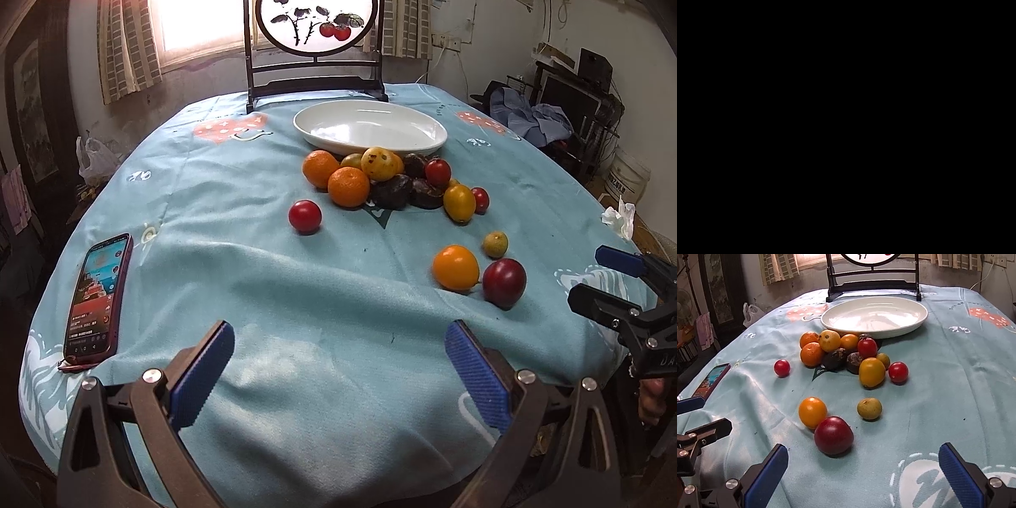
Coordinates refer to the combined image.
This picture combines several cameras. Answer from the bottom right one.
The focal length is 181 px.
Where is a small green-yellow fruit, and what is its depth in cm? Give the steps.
Pixel: (869, 408)
Edges: (856, 409), (882, 409)
Size in pixels = 882 − 856 = 26 px
Physical size ≈ 2.9 cm
Depth = focal length × physical size / size in pixels = 181 × 2.9 / 26 = 20.2 cm
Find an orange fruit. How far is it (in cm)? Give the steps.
Pixel: (812, 412)
Edges: (802, 422), (822, 400)
Size in pixels = √((822 − 802)² + (422 − 400)²) = 30 px
Physical size ≈ 3.4 cm
Depth = focal length × physical size / size in pixels = 181 × 3.4 / 30 = 20.5 cm
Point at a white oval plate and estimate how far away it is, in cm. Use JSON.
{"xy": [874, 317], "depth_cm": 43.8}
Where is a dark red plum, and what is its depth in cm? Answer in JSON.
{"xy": [834, 435], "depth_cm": 16.4}
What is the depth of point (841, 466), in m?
0.16
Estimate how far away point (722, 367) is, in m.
0.36
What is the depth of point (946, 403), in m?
0.21
